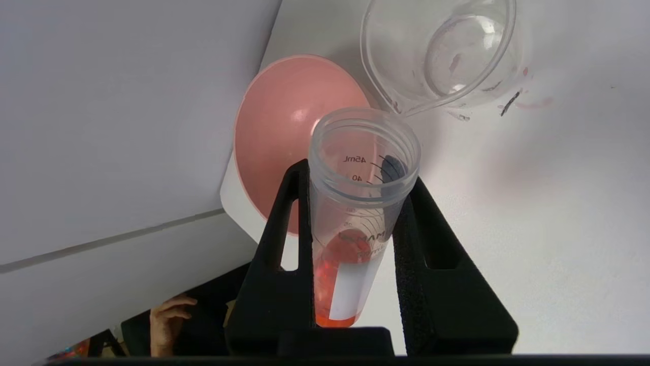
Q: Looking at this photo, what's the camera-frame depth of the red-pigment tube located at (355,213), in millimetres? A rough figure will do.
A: Approx. 98 millimetres
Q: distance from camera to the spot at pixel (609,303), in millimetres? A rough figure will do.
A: Approx. 232 millimetres
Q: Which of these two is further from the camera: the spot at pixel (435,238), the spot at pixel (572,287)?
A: The spot at pixel (572,287)
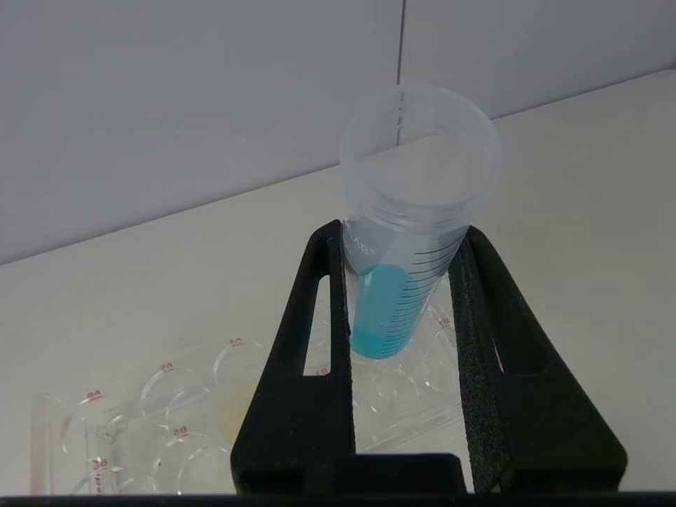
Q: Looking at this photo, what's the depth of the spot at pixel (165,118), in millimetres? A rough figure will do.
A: Approx. 348 millimetres
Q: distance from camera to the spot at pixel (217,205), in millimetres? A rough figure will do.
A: Approx. 422 millimetres
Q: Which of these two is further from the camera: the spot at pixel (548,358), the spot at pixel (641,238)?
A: The spot at pixel (641,238)
